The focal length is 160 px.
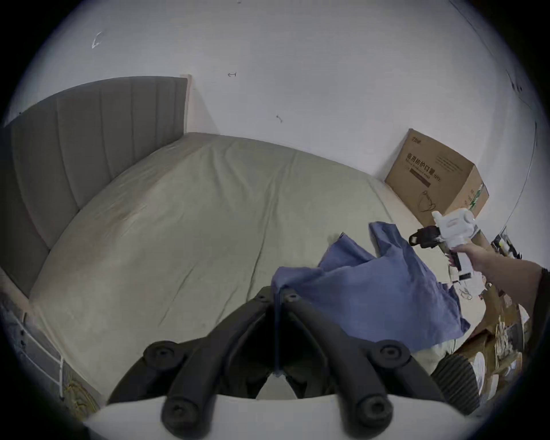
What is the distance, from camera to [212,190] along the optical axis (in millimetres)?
437

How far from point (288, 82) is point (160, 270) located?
40.43 inches

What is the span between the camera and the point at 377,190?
831 millimetres

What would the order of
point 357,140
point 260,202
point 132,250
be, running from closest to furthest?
point 132,250 → point 260,202 → point 357,140

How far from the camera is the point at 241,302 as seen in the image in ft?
0.78

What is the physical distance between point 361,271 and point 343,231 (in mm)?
149

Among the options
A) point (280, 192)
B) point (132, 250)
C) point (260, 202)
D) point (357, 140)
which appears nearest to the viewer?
point (132, 250)

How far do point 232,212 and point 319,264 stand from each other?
0.23m

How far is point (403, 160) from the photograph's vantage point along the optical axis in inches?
35.42

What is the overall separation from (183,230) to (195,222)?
0.03 metres

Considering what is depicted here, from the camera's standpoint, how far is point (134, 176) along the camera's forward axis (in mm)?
407

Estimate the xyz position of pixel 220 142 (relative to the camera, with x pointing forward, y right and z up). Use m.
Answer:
(0.765, -0.287, 0.410)

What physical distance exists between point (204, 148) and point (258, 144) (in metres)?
0.33

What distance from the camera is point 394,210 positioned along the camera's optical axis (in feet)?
2.24

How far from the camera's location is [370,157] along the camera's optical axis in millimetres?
994

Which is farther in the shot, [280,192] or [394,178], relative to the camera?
[394,178]

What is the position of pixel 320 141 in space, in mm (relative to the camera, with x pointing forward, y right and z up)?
(946, 292, 509)

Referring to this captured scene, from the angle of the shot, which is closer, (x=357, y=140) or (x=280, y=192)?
(x=280, y=192)

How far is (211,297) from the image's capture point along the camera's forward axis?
0.23 m

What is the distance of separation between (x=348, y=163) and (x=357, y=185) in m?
0.35

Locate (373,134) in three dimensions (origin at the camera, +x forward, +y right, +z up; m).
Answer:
(0.879, 0.673, 0.591)

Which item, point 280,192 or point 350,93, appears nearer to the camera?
point 280,192

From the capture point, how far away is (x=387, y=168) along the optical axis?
3.407ft
